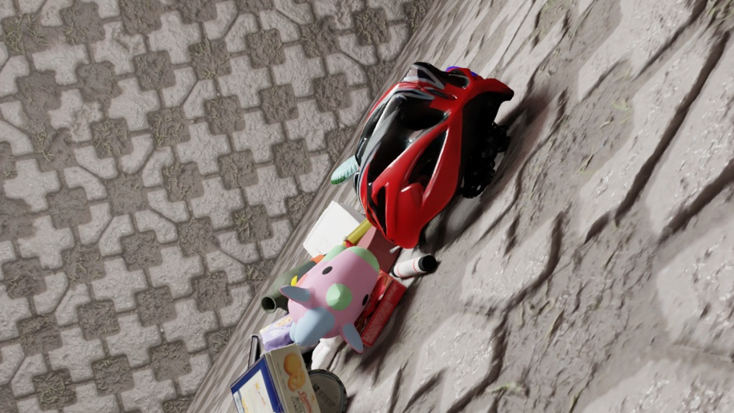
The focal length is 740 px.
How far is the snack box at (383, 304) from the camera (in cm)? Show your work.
Edge pixels: (398, 280), (362, 343)
Real span ≈ 9.7 cm
Span in the image = √((398 − 362)² + (343 − 280)²) = 73 px
Distance from the camera = focal length × real span / span in the image = 740 × 9.7 / 73 = 98.3 cm
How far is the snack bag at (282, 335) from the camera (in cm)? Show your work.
Edge pixels: (261, 343), (315, 343)
Real span ≈ 9.3 cm
Span in the image = 315 − 261 = 54 px
Distance from the camera = focal length × real span / span in the image = 740 × 9.3 / 54 = 127.4 cm
